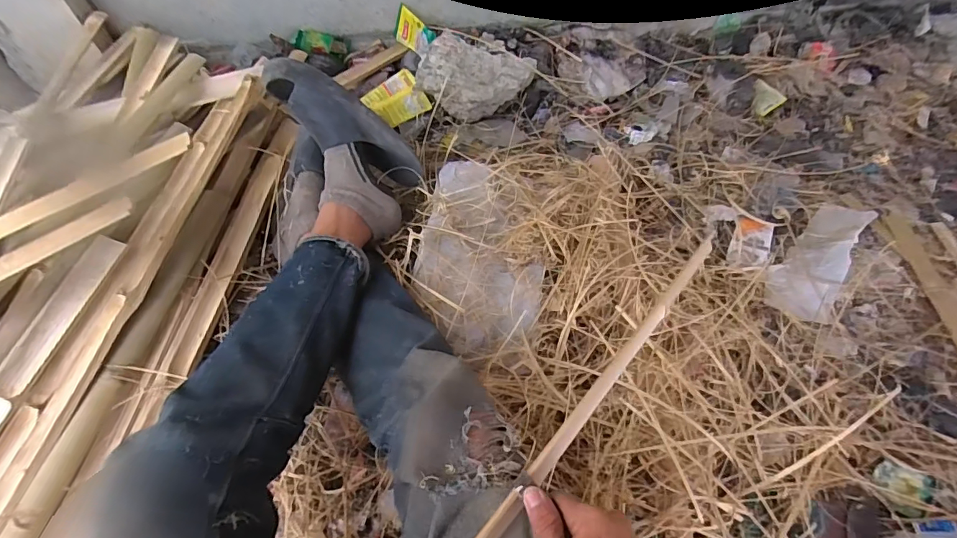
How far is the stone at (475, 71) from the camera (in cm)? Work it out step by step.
Opposite edges: (422, 55), (522, 91)
Real span ≈ 22.3 cm
Apparent span = √((522 − 422)² + (91 − 55)²) = 106 px
Focal length ≈ 470 px
Distance from the camera = focal length × real span ÷ apparent span = 470 × 22.3 ÷ 106 = 98.9 cm
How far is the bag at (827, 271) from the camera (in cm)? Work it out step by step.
Opposite edges: (838, 206), (790, 316)
Real span ≈ 21.5 cm
Apparent span = √((838 − 790)² + (316 − 206)²) = 120 px
Distance from the camera = focal length × real span ÷ apparent span = 470 × 21.5 ÷ 120 = 84.2 cm
